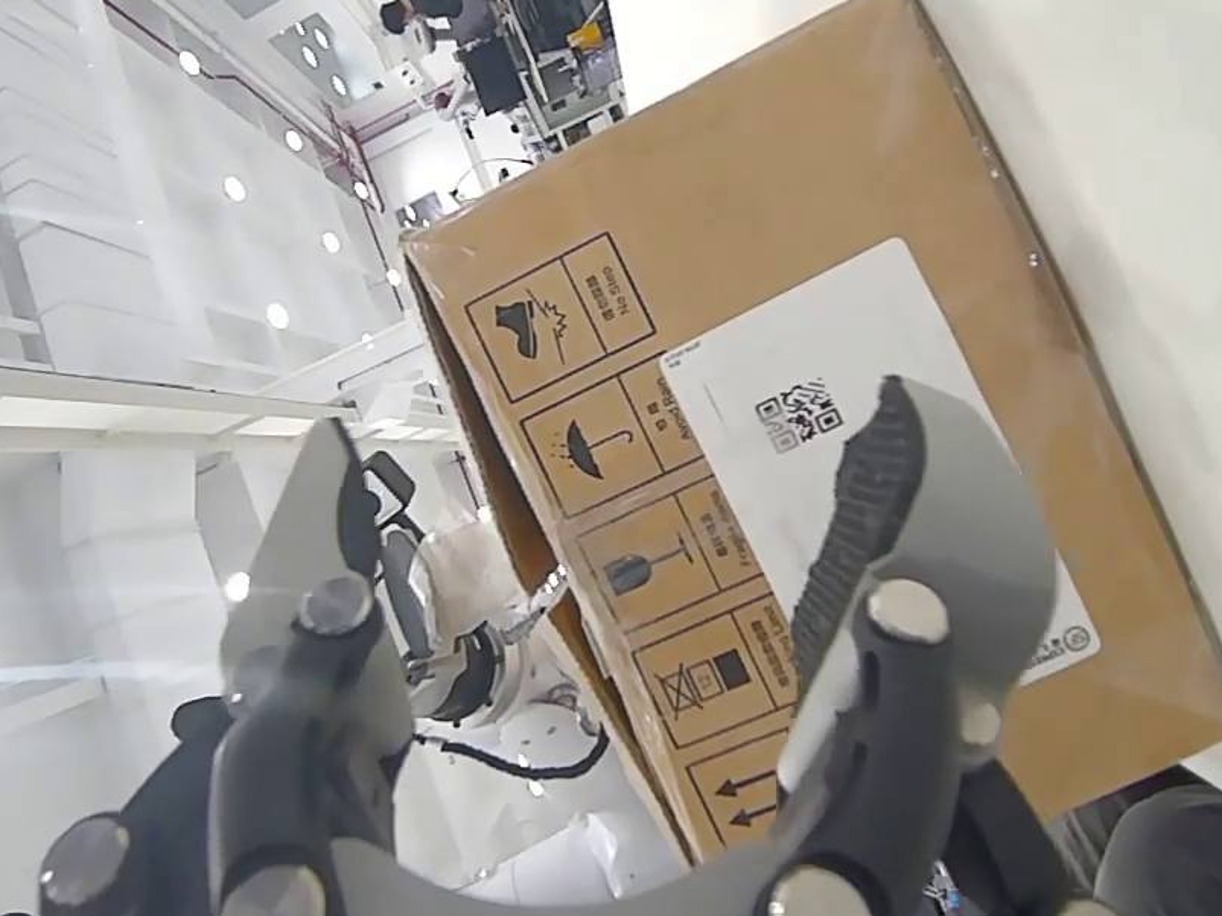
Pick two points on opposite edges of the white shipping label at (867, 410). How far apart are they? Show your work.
Actual size ≈ 7.4 cm
Endpoints: (720, 486), (965, 361)
Size in the image = √((965 - 720)² + (486 - 361)²) = 275 px
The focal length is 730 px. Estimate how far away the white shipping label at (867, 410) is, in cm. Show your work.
Depth = focal length × actual size / size in the image = 730 × 7.4 / 275 = 19.6 cm
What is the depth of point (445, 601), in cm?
32.6
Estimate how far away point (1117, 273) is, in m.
0.16
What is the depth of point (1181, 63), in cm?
11.4
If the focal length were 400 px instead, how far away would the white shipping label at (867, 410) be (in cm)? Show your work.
Depth = focal length × actual size / size in the image = 400 × 7.4 / 275 = 10.8 cm
